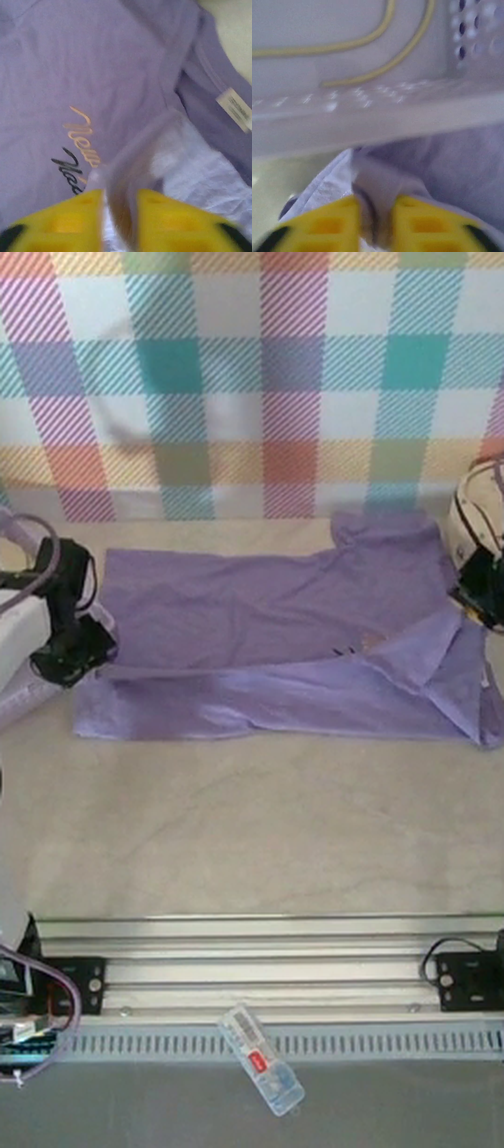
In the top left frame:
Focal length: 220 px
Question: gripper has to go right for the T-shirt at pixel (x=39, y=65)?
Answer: Nope

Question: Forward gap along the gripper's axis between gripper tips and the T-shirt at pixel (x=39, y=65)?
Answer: Roughly 8.3 inches

